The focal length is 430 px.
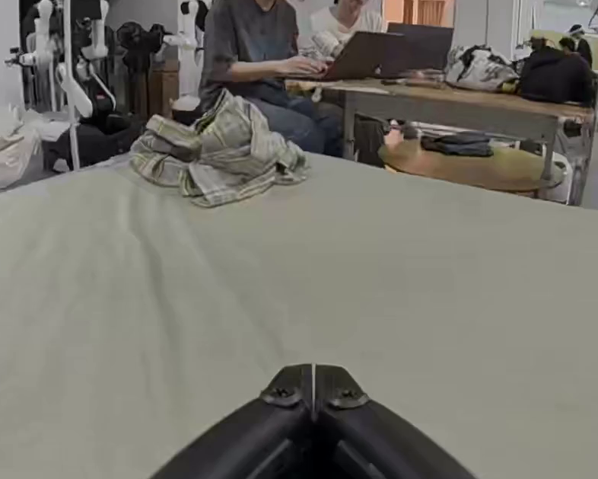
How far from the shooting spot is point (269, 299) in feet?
1.551

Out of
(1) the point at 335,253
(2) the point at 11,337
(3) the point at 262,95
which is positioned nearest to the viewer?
(2) the point at 11,337

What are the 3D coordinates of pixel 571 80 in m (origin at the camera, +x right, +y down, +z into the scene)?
(0.783, -0.433, 1.016)

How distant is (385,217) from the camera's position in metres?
0.704

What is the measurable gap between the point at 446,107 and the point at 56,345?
1.240 metres

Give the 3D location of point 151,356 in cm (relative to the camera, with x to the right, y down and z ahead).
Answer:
(-13.5, 11.0, 37.7)

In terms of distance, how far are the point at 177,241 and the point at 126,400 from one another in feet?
0.963

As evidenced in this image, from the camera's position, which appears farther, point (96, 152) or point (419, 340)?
point (96, 152)

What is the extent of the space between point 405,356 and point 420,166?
124.2 cm

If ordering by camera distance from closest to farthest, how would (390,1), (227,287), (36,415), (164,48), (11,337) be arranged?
(36,415) < (11,337) < (227,287) < (164,48) < (390,1)

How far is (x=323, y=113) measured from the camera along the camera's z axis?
157.8cm

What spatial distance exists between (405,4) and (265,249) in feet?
21.056

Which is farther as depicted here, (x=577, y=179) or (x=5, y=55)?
(x=5, y=55)

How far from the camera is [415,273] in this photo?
53.6 centimetres

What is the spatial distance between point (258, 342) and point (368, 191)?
19.29 inches

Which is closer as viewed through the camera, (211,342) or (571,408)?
(571,408)

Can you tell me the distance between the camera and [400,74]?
4.672ft

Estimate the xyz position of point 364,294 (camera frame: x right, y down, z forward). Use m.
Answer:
(0.074, 0.063, 0.488)

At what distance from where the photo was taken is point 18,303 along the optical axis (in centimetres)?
42.4

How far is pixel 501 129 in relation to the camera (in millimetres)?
1229

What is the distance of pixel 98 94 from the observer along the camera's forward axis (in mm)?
2569

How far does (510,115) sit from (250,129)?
2.735ft

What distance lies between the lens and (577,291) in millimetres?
478
